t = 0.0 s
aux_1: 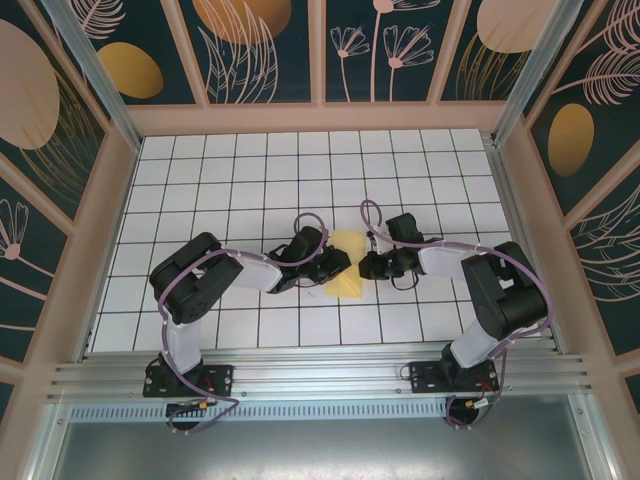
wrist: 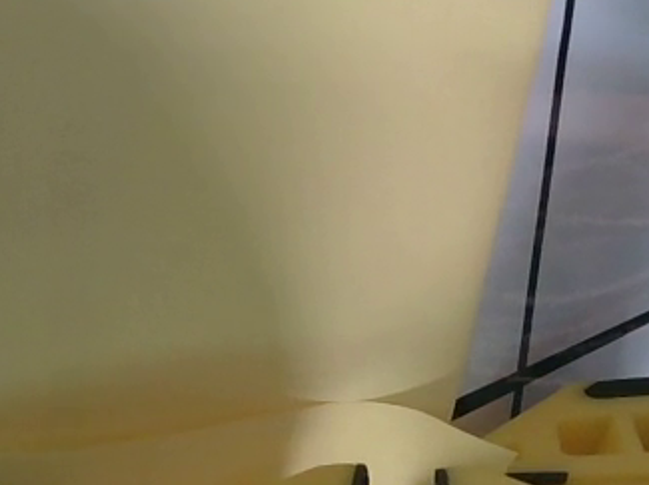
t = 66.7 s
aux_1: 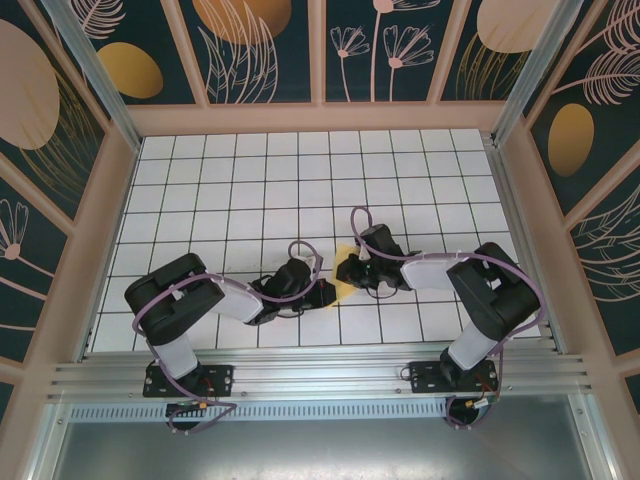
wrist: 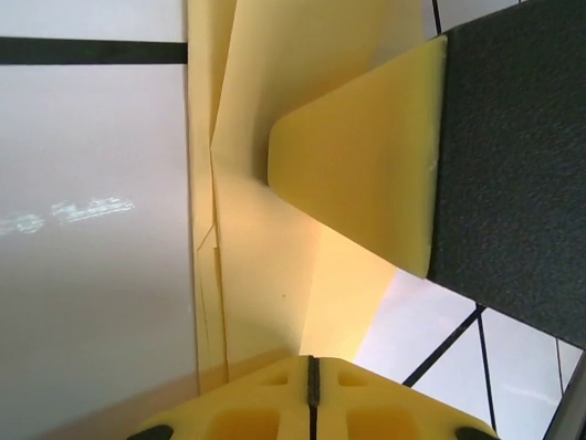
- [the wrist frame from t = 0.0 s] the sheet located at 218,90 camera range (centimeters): 8.5
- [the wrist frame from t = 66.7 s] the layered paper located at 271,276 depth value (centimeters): 9.7
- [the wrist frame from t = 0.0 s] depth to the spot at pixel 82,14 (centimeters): 7.2
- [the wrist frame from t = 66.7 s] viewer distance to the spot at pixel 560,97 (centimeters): 5.6
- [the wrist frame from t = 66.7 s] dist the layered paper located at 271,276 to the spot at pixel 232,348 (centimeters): 1.7
